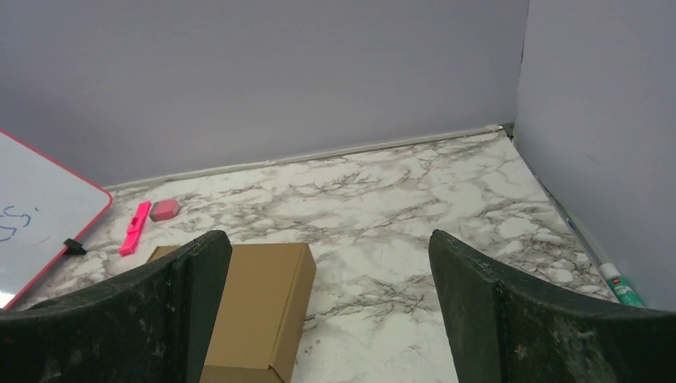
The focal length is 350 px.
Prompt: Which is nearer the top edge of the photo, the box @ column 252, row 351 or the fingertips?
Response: the fingertips

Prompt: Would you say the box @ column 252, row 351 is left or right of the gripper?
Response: left

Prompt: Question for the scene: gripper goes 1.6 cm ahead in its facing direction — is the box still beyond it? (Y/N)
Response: Y

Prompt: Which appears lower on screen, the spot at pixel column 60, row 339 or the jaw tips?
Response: the spot at pixel column 60, row 339

